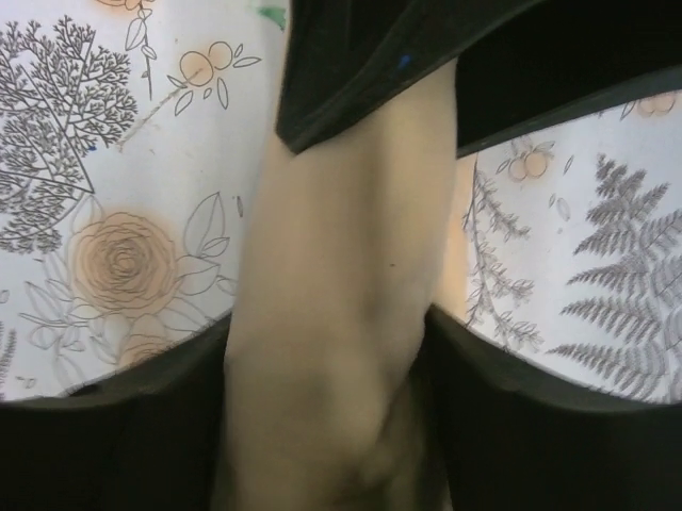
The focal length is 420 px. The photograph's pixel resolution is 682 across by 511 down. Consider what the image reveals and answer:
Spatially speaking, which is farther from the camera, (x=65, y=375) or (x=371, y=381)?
(x=65, y=375)

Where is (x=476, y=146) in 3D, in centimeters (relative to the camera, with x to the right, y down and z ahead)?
(3.6, -3.0, 11.1)

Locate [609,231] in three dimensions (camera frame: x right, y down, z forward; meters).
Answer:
(0.111, -0.012, 0.173)

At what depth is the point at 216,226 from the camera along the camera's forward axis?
0.16 meters

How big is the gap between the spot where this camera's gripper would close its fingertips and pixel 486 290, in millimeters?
65

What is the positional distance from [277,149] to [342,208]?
28mm

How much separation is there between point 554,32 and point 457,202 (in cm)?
7.9

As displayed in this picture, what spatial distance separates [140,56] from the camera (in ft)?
0.49

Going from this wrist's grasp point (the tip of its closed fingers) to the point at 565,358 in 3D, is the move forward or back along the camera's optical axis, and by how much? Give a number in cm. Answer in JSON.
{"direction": "forward", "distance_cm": 2.8}

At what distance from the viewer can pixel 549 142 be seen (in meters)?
0.17

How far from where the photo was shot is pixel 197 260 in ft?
0.52

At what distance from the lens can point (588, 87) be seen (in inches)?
3.42

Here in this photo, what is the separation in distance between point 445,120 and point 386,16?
0.03 metres

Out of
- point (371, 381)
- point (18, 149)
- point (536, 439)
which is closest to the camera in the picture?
point (536, 439)

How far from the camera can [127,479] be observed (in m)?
0.06

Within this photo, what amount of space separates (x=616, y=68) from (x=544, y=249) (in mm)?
99

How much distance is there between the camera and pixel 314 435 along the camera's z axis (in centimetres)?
9.7

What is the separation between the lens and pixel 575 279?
0.17m

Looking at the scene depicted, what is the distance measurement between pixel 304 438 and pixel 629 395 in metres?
0.16

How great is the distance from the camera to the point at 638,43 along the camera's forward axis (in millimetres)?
80

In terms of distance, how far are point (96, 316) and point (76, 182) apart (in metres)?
0.05

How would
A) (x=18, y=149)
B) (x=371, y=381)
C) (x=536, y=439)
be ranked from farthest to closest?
(x=18, y=149) > (x=371, y=381) > (x=536, y=439)

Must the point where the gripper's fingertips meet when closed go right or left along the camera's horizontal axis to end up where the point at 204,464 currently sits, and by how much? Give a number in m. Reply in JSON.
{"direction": "left", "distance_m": 0.030}

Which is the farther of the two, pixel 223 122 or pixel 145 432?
pixel 223 122

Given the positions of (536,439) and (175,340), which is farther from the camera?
(175,340)

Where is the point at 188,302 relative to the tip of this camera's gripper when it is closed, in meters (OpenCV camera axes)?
(-0.058, -0.003, 0.012)

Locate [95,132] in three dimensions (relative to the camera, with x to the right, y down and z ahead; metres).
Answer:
(-0.090, -0.047, 0.152)
